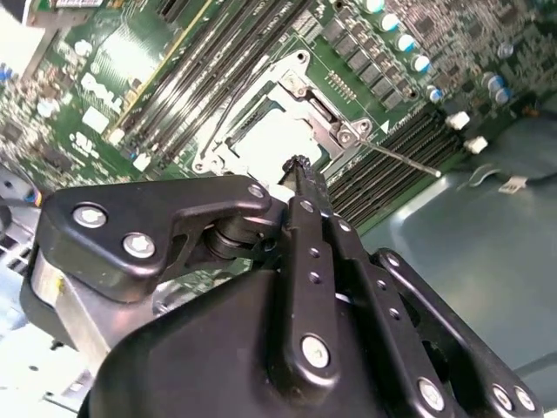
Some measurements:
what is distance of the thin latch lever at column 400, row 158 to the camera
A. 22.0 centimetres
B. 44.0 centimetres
A.
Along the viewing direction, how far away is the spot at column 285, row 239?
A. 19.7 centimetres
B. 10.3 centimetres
B.
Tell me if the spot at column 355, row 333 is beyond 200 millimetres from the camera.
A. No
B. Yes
A.
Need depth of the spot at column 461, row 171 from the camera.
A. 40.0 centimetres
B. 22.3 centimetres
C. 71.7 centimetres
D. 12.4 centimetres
B.
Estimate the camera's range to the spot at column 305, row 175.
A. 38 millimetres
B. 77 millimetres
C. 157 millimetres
C.
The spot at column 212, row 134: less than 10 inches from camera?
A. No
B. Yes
B.
